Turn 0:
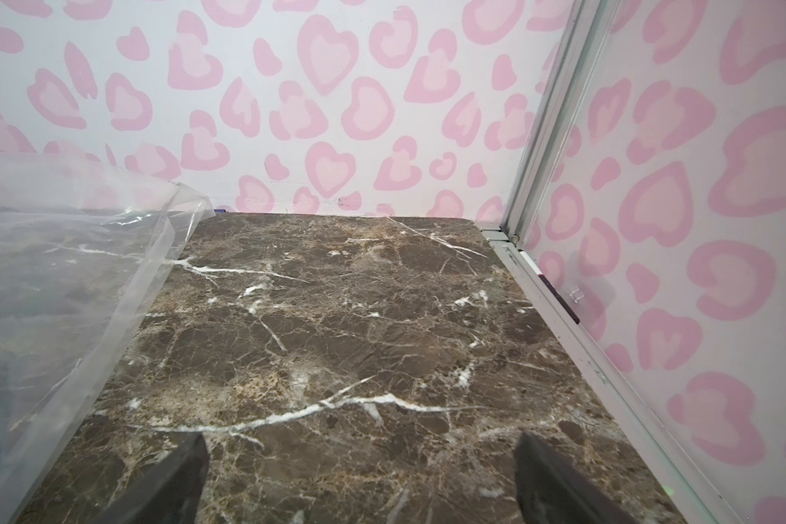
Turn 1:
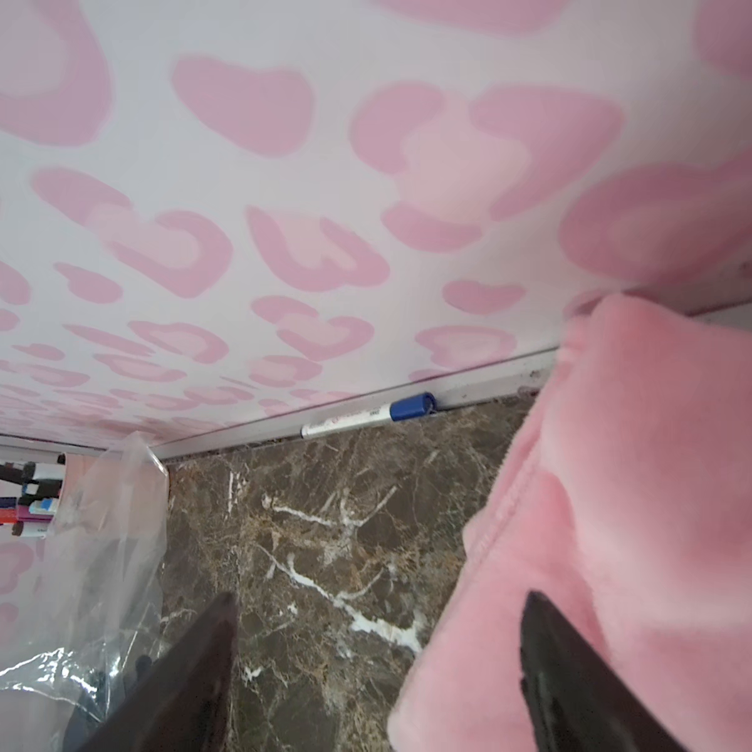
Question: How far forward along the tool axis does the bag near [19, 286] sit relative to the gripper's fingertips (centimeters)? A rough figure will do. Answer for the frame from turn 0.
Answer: Roughly 20 cm.

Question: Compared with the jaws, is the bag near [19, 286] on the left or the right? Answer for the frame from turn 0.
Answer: left

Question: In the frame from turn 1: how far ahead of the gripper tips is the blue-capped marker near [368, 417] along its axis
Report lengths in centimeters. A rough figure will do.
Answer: It's 21 cm.

